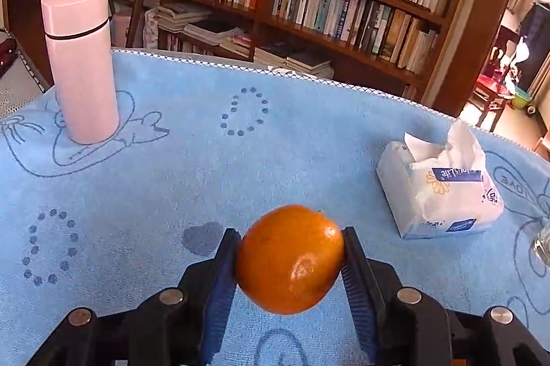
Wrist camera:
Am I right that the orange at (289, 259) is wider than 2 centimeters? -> Yes
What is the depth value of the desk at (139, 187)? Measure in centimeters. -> Around 25.4 centimeters
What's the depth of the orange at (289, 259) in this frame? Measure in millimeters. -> Around 102 millimeters
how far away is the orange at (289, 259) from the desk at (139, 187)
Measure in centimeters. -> Around 20.1 centimeters
